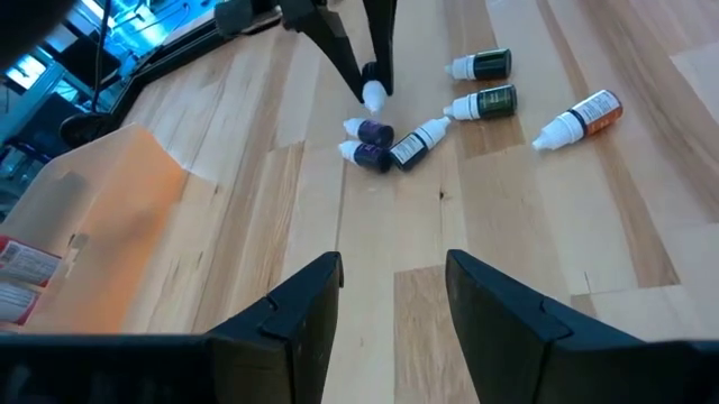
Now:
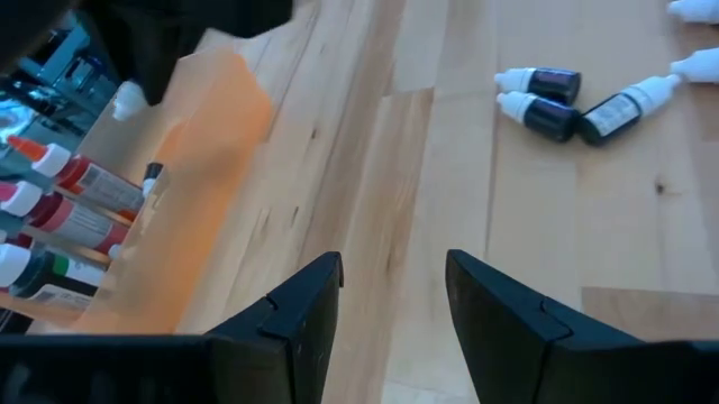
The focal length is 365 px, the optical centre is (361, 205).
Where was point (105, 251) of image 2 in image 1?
[22, 323]
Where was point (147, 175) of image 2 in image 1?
[70, 245]
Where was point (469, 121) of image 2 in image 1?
[327, 164]
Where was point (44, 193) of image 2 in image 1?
out of view
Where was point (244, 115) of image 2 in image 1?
[155, 181]
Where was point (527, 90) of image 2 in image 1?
[358, 137]
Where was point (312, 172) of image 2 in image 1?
[214, 221]
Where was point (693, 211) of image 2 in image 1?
[459, 207]
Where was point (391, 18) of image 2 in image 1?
[277, 89]
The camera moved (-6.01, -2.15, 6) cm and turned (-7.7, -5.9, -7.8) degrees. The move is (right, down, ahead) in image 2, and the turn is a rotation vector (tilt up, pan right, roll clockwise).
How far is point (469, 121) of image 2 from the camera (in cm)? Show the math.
Match in image 1: (327, 164)
Lens distortion: small
Corrected for the turn = (327, 164) rotated by (7.7, 5.9, 7.8) degrees = (374, 112)
Parallax in x = 374 - 469 = -95 px
Pixels from centre = 374 - 361 = 13 px
Depth = (focal length * move right - pixels from centre * move ahead) / parallax = (365 * (-6.01) - 13 * 6) / (-95) = (-2193.65 - 78) / (-95) = -2271.65 / (-95) = 23.9 cm
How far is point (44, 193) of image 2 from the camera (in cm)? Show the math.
Match in image 1: out of view, so can't triangulate
Depth ~ 30.6 cm
